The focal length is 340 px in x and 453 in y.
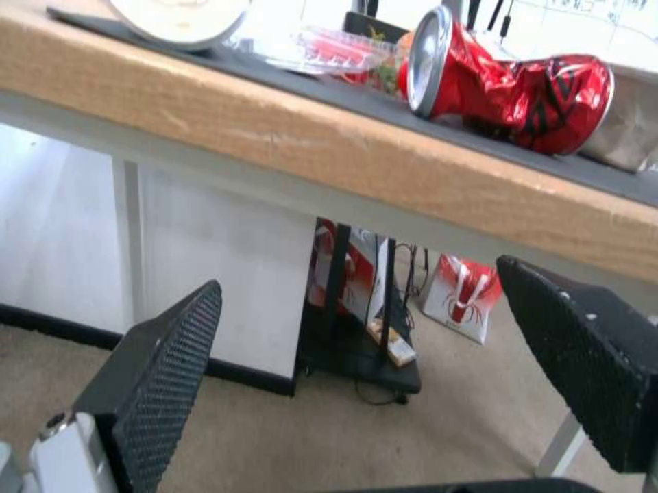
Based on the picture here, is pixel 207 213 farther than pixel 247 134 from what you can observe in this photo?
Yes

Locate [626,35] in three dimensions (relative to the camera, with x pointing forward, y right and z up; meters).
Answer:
(2.181, 1.950, 1.070)

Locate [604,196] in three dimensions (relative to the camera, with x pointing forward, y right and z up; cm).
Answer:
(15.7, 13.1, 2.0)

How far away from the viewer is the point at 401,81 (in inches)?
10.74

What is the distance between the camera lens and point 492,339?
61.41 inches

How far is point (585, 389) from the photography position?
8.0 centimetres

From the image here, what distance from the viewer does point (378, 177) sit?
0.470ft

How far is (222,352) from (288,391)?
0.215 meters

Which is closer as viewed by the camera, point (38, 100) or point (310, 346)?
point (38, 100)

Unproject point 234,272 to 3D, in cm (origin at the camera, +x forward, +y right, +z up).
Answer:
(89.9, -25.6, -4.2)

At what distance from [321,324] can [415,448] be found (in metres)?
0.397

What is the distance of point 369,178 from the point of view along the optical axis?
143 mm

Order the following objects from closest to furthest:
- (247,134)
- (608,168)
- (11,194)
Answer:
(247,134) → (608,168) → (11,194)

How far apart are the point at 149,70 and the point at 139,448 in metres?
0.112

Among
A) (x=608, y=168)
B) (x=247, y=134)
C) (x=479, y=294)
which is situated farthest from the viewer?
(x=479, y=294)

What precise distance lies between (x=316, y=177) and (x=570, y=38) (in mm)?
2805

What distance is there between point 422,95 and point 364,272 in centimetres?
88.4

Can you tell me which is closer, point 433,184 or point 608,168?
point 433,184

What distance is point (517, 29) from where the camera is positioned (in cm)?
216.8

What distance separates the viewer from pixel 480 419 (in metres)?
1.155

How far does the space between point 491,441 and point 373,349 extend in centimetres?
43.5

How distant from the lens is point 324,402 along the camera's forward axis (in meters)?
1.034

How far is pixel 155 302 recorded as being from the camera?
931 millimetres
